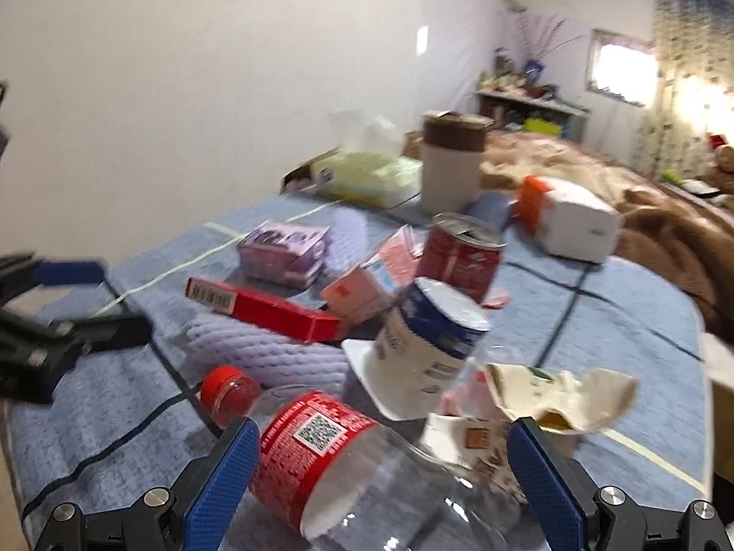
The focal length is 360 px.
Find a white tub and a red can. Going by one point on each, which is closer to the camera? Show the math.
White tub: pixel (429, 350), depth ≈ 17.5 cm
Red can: pixel (462, 262), depth ≈ 20.0 cm
Compare the depths: 17.5 < 20.0
Closer to the camera: white tub
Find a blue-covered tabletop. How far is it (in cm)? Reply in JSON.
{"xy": [623, 315], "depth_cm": 28.8}
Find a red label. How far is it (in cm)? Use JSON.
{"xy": [295, 457], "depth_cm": 12.2}
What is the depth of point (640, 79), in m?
1.50
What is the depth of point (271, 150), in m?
1.31
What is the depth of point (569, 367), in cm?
23.7
